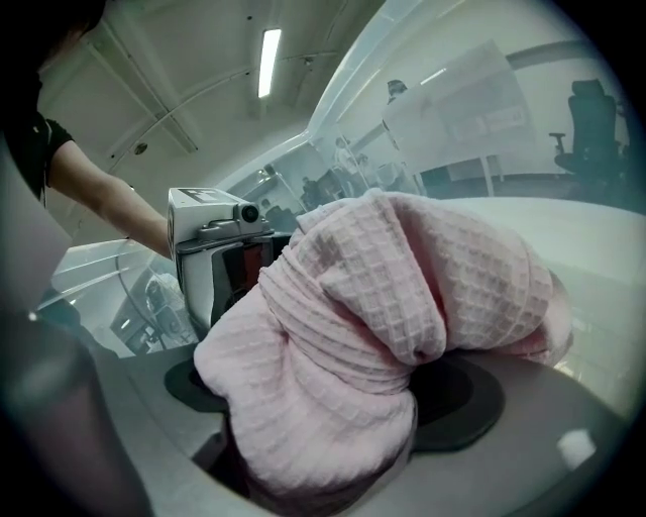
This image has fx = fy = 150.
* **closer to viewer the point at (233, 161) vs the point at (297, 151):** The point at (297, 151)
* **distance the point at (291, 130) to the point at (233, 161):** 1.44 m
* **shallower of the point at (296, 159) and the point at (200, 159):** The point at (296, 159)
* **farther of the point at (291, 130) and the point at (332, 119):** The point at (291, 130)
